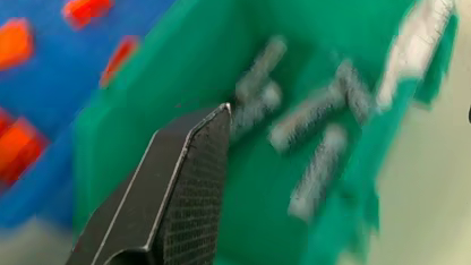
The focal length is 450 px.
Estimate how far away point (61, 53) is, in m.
0.306
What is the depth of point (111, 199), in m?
0.065
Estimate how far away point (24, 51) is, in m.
0.310
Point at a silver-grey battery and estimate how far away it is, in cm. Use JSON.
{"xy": [308, 196], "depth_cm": 20.8}
